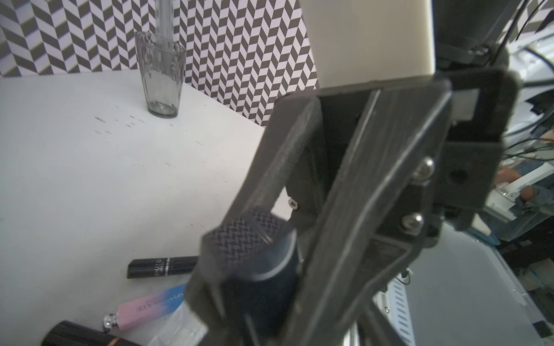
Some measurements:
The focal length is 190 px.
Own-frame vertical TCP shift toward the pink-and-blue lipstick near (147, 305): down
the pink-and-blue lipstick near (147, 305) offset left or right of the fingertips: 6.2 inches left
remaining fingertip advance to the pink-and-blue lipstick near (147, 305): 2.7 inches
